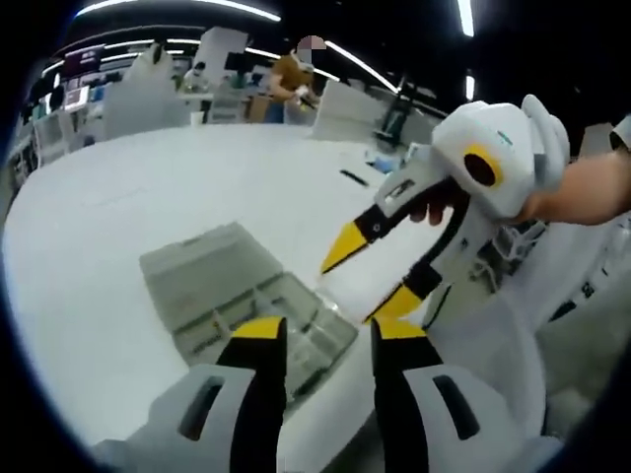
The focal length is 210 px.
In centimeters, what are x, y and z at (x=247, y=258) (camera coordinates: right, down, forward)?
(-10.9, 4.1, 28.2)

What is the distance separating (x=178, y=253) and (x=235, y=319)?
0.119 meters

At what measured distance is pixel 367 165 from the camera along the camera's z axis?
1000 millimetres

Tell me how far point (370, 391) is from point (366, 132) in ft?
5.646

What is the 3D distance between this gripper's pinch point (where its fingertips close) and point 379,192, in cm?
9.6

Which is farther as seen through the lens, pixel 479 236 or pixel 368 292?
pixel 368 292

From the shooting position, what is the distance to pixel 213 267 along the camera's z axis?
257 mm

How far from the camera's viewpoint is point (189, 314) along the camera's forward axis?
0.578 feet

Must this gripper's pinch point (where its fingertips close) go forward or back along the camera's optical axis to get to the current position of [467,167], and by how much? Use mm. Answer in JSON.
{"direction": "back", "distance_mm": 26}

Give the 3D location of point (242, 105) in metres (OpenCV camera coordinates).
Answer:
(-1.202, -1.795, 2.485)

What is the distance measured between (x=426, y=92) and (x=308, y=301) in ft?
17.283

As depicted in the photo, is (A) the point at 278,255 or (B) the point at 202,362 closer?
(B) the point at 202,362

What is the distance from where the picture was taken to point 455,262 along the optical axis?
13.1 cm

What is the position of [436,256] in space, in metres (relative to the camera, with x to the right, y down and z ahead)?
(0.081, 0.020, 0.137)

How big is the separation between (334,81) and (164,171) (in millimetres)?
994

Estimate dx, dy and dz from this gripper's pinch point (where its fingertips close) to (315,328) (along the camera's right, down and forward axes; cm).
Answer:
(-0.9, 7.6, 12.4)

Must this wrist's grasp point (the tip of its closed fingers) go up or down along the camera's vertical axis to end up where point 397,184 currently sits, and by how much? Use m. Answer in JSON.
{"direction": "up", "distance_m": 0.085}

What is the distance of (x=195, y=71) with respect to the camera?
2023 mm

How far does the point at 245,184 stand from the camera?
0.484 meters

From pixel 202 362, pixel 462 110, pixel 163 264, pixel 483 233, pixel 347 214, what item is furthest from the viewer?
pixel 347 214

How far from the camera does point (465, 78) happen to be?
2877 mm

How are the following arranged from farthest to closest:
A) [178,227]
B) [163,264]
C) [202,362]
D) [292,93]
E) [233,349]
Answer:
[292,93]
[178,227]
[163,264]
[202,362]
[233,349]

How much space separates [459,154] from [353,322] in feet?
0.820

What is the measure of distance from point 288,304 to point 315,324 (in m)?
0.045

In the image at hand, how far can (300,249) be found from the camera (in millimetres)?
363

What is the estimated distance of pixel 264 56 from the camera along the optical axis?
9.532ft

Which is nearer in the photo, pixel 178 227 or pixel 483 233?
pixel 483 233
